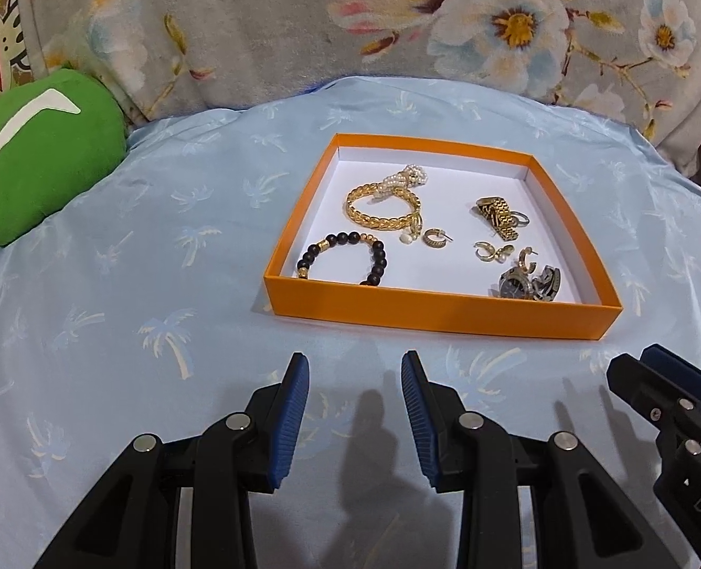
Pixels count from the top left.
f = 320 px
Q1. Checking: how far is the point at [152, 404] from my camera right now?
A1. Roughly 13.9 cm from the viewpoint.

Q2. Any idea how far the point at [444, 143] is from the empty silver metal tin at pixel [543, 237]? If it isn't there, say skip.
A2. skip

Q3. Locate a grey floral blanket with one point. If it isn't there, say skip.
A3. [406, 14]

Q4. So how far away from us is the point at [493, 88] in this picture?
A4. Maybe 38.8 cm.

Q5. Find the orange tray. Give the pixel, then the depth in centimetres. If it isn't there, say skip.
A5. [438, 311], 15.8 cm

